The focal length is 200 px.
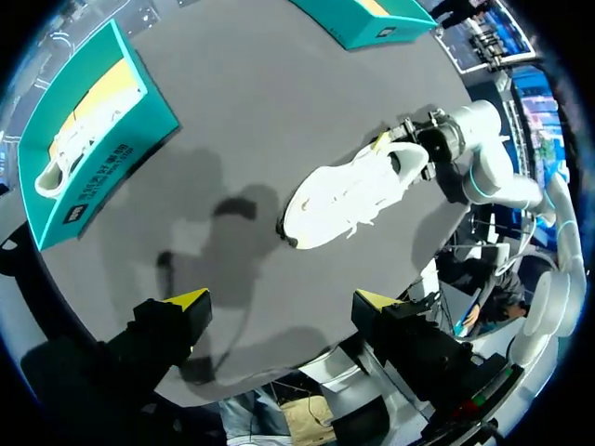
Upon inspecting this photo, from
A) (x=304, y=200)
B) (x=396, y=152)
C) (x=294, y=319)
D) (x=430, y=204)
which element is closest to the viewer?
(x=304, y=200)

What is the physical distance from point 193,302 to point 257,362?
0.44 meters

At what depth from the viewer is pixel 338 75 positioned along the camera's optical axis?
328 millimetres

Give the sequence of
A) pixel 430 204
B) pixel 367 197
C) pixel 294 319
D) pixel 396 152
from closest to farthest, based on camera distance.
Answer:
pixel 367 197 < pixel 396 152 < pixel 294 319 < pixel 430 204

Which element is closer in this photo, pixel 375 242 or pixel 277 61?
pixel 277 61

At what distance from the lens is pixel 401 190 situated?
0.28m

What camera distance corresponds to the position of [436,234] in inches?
18.20

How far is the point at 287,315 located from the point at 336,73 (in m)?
0.53

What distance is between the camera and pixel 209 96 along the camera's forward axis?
0.28 meters

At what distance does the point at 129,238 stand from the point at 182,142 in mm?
213

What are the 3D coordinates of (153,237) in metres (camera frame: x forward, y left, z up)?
(0.302, 0.257, -0.028)

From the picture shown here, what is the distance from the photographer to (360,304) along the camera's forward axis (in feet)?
0.30

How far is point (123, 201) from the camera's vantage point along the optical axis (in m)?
0.28

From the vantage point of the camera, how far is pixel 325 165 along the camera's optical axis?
1.164ft

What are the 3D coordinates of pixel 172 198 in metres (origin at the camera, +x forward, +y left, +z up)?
(0.301, 0.210, 0.043)

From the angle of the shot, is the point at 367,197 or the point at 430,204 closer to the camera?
the point at 367,197

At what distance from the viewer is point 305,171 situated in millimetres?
348

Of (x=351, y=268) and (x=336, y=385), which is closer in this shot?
(x=351, y=268)

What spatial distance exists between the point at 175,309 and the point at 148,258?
1.064ft

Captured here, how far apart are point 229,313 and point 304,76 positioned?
0.51 meters

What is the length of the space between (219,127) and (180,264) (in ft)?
0.85

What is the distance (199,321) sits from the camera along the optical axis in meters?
0.09

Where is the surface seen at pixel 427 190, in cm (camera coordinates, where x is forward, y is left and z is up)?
(42.7, -36.0, 8.4)
